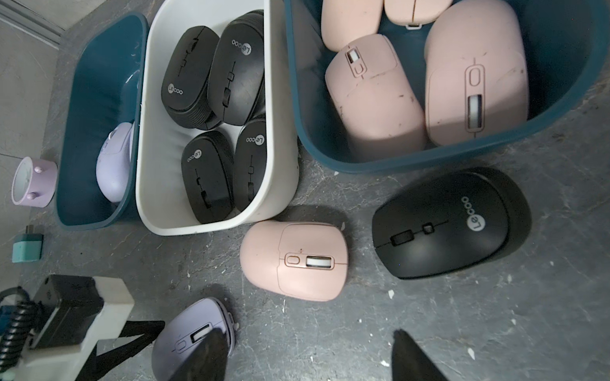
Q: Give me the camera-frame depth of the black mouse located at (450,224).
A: about 0.165m
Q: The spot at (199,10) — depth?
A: about 0.300m
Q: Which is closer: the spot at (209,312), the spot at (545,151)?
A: the spot at (545,151)
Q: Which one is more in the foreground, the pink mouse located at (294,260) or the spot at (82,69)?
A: the pink mouse located at (294,260)
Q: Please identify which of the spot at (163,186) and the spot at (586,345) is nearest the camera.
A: the spot at (586,345)
